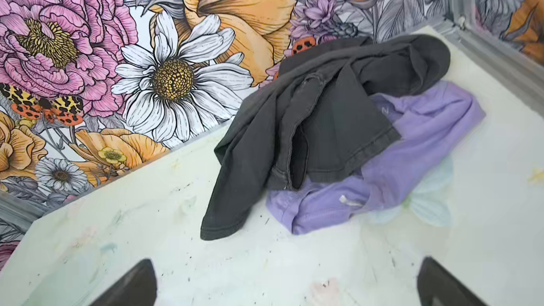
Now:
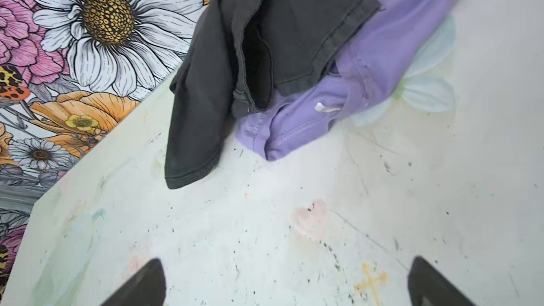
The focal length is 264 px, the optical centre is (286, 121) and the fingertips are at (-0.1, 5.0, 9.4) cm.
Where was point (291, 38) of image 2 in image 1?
[328, 140]
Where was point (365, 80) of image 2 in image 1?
[383, 187]
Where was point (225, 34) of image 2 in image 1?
[276, 123]
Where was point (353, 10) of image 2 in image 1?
[381, 136]
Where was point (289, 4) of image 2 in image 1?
[332, 117]
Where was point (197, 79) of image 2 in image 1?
[244, 151]
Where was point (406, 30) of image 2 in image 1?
[416, 157]
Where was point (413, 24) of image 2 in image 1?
[422, 154]
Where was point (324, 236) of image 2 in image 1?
out of view
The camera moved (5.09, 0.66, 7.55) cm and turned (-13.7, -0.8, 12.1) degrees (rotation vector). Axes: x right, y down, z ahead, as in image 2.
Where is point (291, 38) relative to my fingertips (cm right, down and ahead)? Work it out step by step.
Match in image 1: (328, 140)
Lens distortion: small
Without the rotation = (328, 140) rotated by (13.7, 0.8, -12.1) degrees = (329, 67)
Shift in x = 329 - 291 = 38 px
Pixels from centre = 329 - 286 = 43 px
Depth = (focal length * move right - pixels from centre * move ahead) / shift = (264 * 5.09 - 43 * 7.55) / 38 = (1343.76 - 324.65) / 38 = 1019.11 / 38 = 26.8 cm
Right of the camera: about 0.6 cm
Down from the camera: about -7.8 cm
Offset = (right, down, depth) - fingertips = (0.6, -7.8, 26.8) - (-0.1, 5.0, 9.4) = (0.7, -12.8, 17.4) cm
Would the fingertips close on that exact spot? no
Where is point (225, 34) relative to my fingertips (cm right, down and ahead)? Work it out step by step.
Match in image 1: (276, 123)
Lens distortion: small
Without the rotation = (276, 123) rotated by (13.7, 0.8, -12.1) degrees = (273, 61)
Shift in x = 273 - 225 = 48 px
Pixels from centre = 273 - 286 = -13 px
Depth = (focal length * move right - pixels from centre * move ahead) / shift = (264 * 5.09 - (-13) * 7.55) / 48 = (1343.76 - (-98.15)) / 48 = 1441.91 / 48 = 30.0 cm
Right of the camera: about -6.8 cm
Down from the camera: about -9.2 cm
Offset = (right, down, depth) - fingertips = (-6.8, -9.2, 30.0) - (-0.1, 5.0, 9.4) = (-6.7, -14.2, 20.6) cm
Would the fingertips close on that exact spot? no
